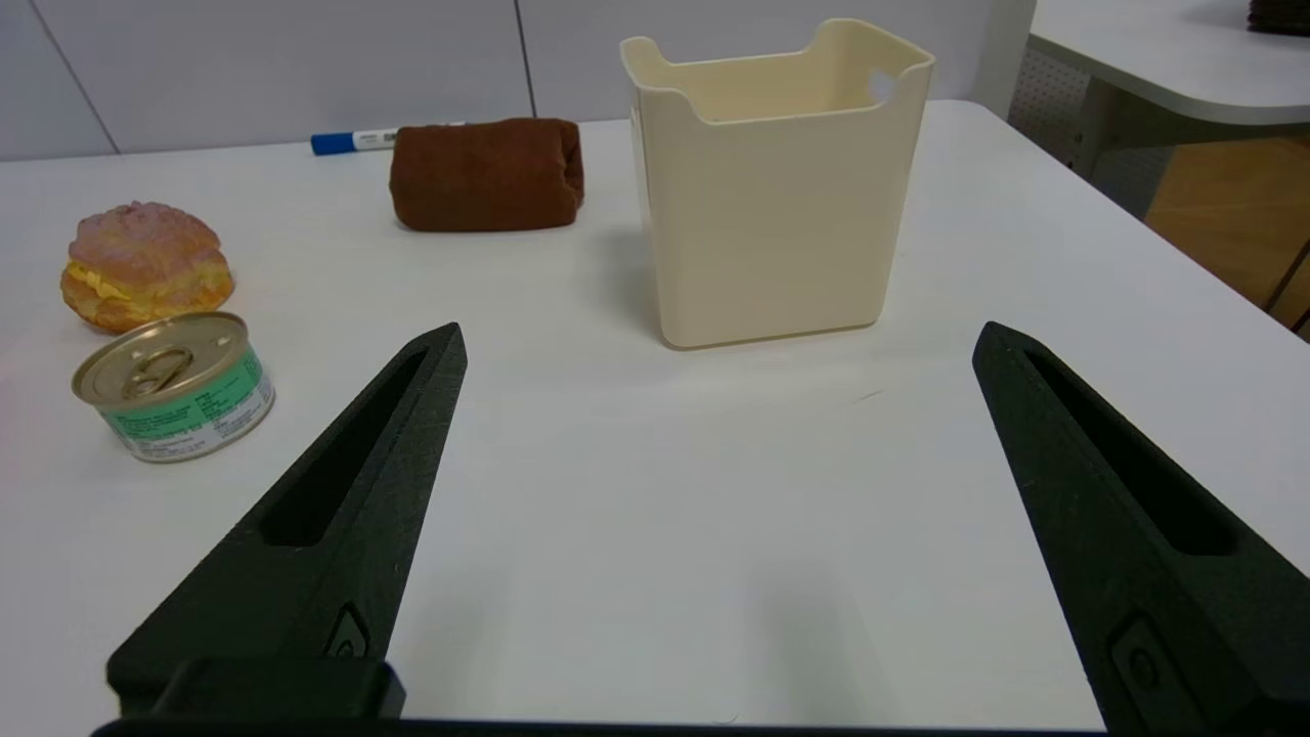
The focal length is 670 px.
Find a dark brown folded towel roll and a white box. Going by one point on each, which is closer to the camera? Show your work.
Dark brown folded towel roll: at (488, 174), depth: about 41.8 cm
White box: at (775, 185), depth: about 27.0 cm
Depths: 27.0 < 41.8
Closer to the camera: white box
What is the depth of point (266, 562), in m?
0.070
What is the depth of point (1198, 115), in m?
0.586
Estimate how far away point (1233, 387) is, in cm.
28.1
